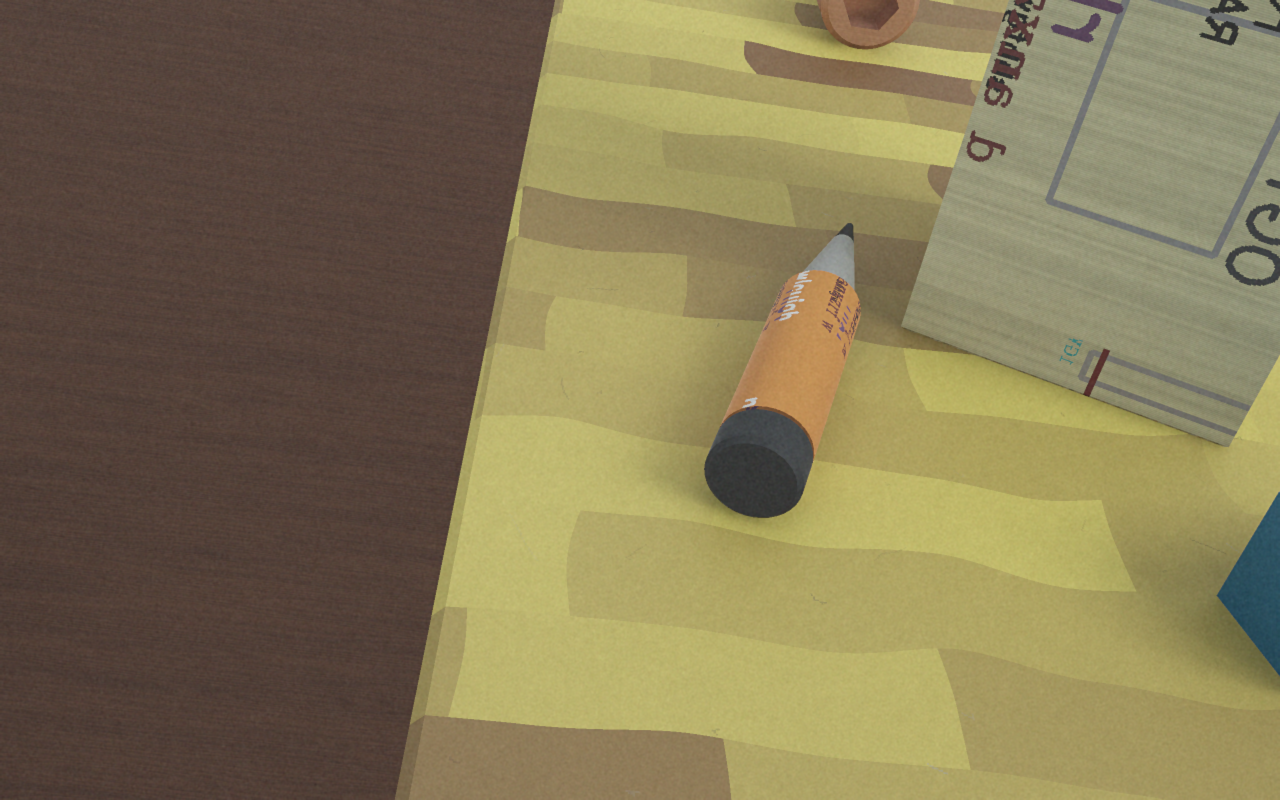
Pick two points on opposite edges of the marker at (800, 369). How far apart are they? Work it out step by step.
Physical size ≈ 1.7 cm
Opposite edges: (752, 354), (838, 382)
Size in the image = sqrt((838 - 752)^2 + (382 - 354)^2) = 90 px
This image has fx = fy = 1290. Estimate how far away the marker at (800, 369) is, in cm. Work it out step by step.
Depth = focal length * physical size / size in the image = 1290 * 1.7 / 90 = 24.4 cm
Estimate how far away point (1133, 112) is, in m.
0.24
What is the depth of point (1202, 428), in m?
0.27
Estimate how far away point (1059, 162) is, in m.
0.25
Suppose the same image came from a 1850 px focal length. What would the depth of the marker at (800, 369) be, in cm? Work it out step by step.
Depth = focal length * physical size / size in the image = 1850 * 1.7 / 90 = 34.9 cm
